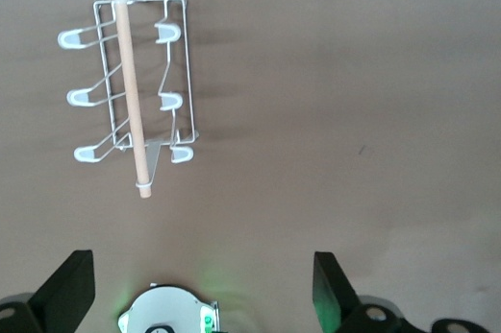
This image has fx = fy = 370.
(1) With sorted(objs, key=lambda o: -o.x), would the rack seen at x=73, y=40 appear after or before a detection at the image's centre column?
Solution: After
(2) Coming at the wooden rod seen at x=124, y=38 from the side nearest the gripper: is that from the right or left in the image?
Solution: Right
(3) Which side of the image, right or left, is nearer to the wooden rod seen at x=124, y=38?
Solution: Left
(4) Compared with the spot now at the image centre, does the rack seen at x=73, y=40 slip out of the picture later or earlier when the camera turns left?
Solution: Later
